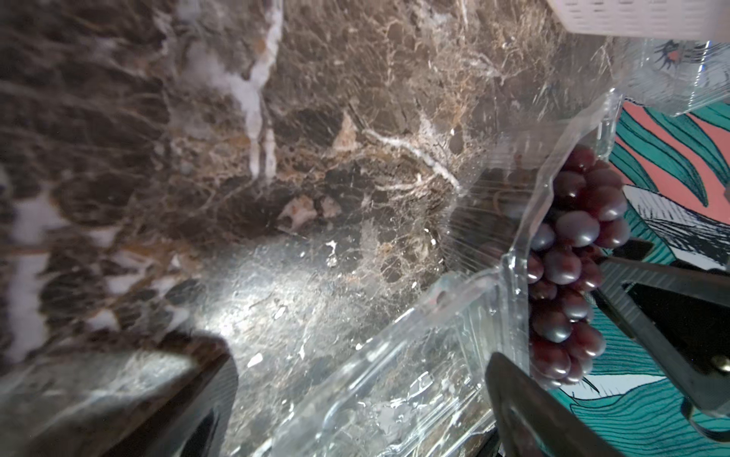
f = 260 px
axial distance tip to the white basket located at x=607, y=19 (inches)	5.9
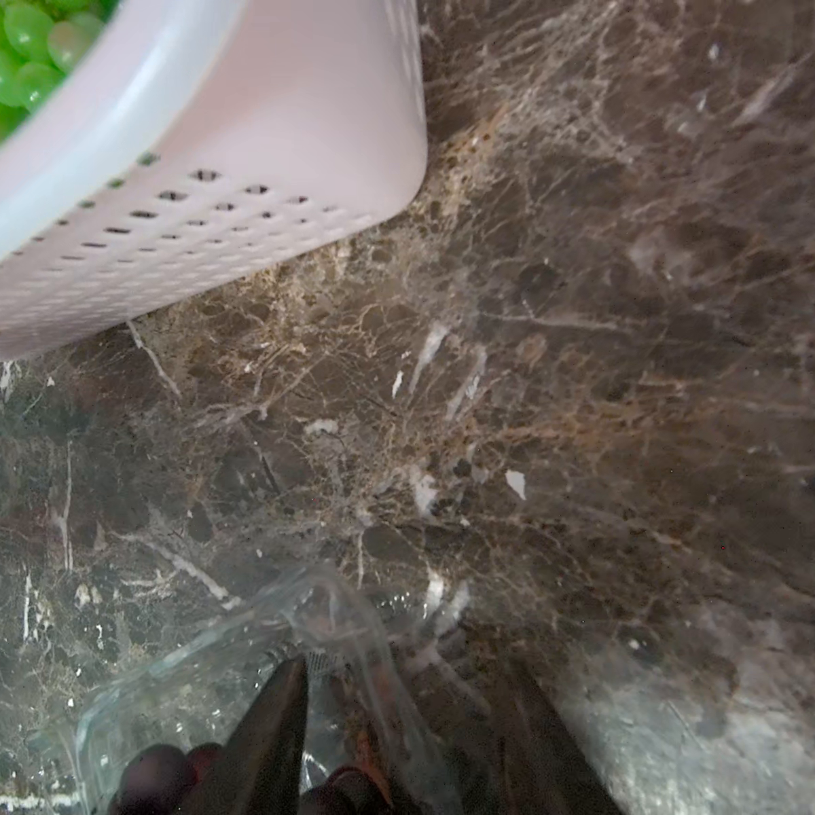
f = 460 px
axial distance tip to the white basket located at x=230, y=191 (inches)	1.8
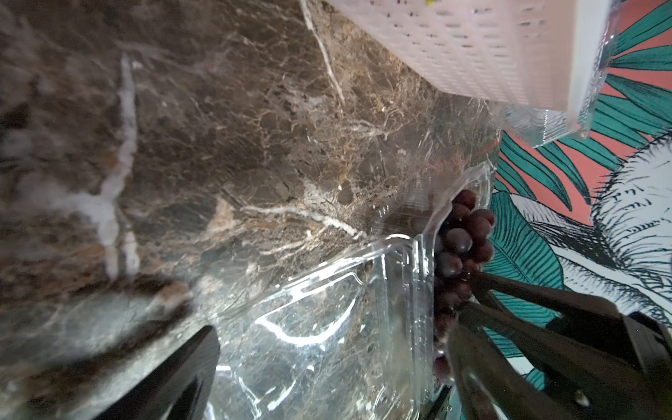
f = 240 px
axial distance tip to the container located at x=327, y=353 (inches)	1.9
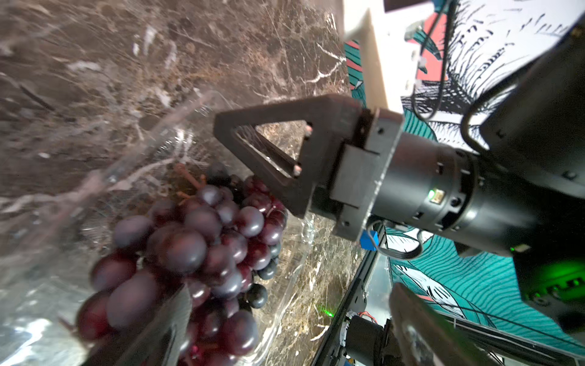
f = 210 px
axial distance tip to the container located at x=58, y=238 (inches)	1.2
